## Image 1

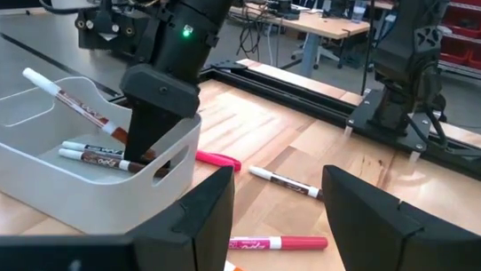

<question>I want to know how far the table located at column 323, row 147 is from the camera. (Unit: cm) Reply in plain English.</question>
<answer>Its depth is about 44.1 cm.</answer>
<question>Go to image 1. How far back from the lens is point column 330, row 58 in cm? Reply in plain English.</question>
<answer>Estimated at 321.4 cm.</answer>
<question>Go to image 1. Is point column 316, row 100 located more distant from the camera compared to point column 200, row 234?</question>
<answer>Yes.</answer>
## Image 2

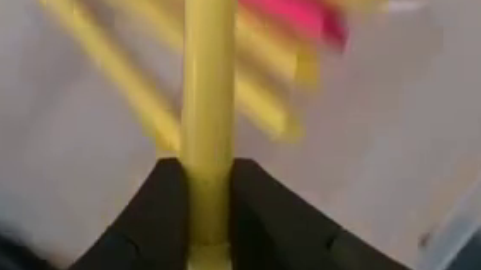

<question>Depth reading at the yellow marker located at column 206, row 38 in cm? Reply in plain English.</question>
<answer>It's 9.6 cm away.</answer>
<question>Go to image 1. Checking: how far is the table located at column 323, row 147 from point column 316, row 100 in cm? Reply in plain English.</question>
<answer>About 15.0 cm, straight-line.</answer>
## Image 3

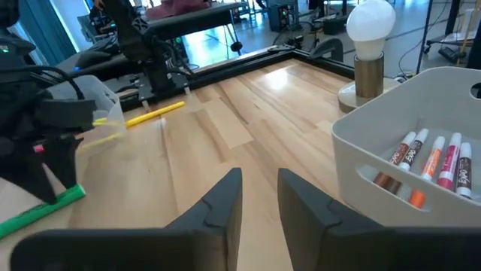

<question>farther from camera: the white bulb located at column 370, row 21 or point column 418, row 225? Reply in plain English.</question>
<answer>The white bulb located at column 370, row 21 is further.</answer>
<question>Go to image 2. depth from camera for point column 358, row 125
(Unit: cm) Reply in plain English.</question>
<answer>The camera is 26.6 cm from point column 358, row 125.</answer>
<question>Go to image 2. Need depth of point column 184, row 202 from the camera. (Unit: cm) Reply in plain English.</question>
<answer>Approximately 8.7 cm.</answer>
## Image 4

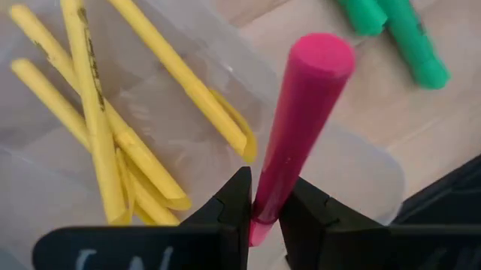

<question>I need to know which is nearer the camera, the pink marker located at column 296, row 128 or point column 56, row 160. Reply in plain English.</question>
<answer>The pink marker located at column 296, row 128, I think.</answer>
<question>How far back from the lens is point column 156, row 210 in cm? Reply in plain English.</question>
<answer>The camera is 16.1 cm from point column 156, row 210.</answer>
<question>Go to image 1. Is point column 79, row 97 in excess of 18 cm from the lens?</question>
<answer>Yes.</answer>
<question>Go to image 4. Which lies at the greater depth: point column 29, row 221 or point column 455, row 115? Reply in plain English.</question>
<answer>I'd go with point column 455, row 115.</answer>
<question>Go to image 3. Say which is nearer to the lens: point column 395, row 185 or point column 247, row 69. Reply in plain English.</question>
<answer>That's point column 395, row 185.</answer>
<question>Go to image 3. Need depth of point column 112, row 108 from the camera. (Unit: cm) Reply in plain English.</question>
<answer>Somewhere near 43.9 cm.</answer>
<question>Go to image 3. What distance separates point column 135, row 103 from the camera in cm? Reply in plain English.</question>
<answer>About 59.6 cm.</answer>
